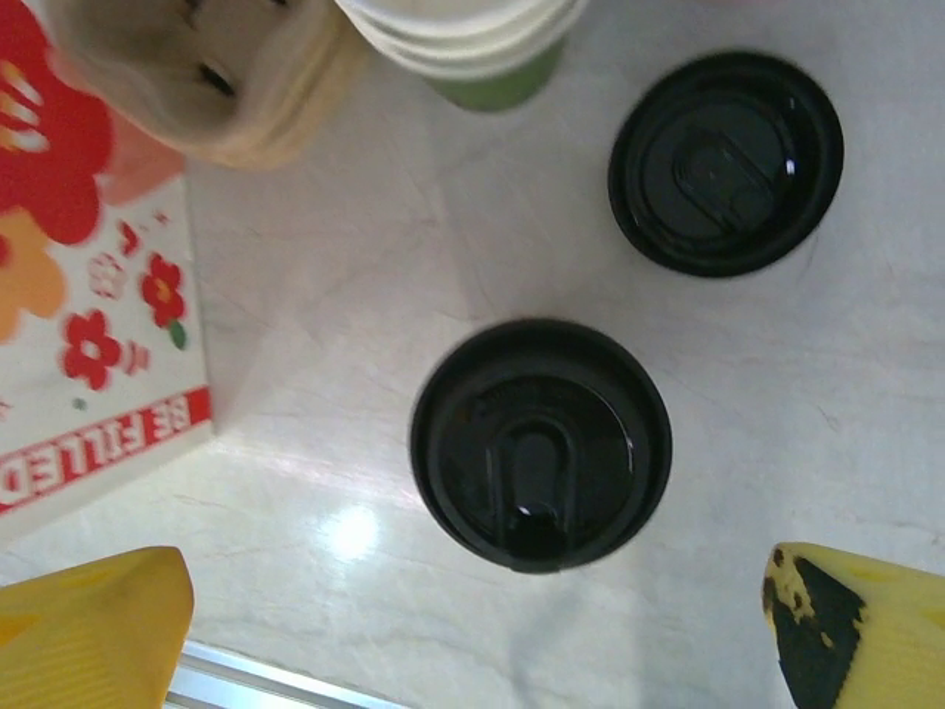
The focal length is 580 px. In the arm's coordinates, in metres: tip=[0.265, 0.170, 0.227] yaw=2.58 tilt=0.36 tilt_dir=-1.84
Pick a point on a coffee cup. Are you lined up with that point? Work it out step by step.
Coffee cup: pixel (541, 443)
Where the gripper would land: (504, 434)
Error right in the image ≈ 0.012 m
Error up in the image ≈ -0.002 m
Image right, in the arm's axes = (cos(yaw), sin(yaw)) = (cos(2.58), sin(2.58)) = (-0.846, 0.533)
Image up, in the arm's axes = (-sin(yaw), cos(yaw)) = (-0.533, -0.846)
Move = error right · image right + error up · image up = 0.012 · (-0.846, 0.533) + (-0.002) · (-0.533, -0.846) = (-0.009, 0.008) m
Goal = tip + move = (0.265, 0.170) + (-0.009, 0.008) = (0.256, 0.178) m
Length of the move = √((-0.009)² + 0.008²) = 0.012 m
Lined up (within 0.02 m)? 0.012 < 0.02, so yes
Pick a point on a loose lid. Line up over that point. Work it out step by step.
Loose lid: pixel (725, 163)
Where the gripper would land: (504, 434)
Error right in the image ≈ 0.092 m
Error up in the image ≈ 0.099 m
Image right, in the arm's axes = (cos(yaw), sin(yaw)) = (cos(2.58), sin(2.58)) = (-0.846, 0.533)
Image up, in the arm's axes = (-sin(yaw), cos(yaw)) = (-0.533, -0.846)
Move = error right · image right + error up · image up = 0.092 · (-0.846, 0.533) + 0.099 · (-0.533, -0.846) = (-0.131, -0.035) m
Goal = tip + move = (0.265, 0.170) + (-0.131, -0.035) = (0.134, 0.135) m
Length of the move = √((-0.131)² + (-0.035)²) = 0.136 m
Lined up to begin with (within 0.02 m)? 0.136 ≥ 0.02, so no
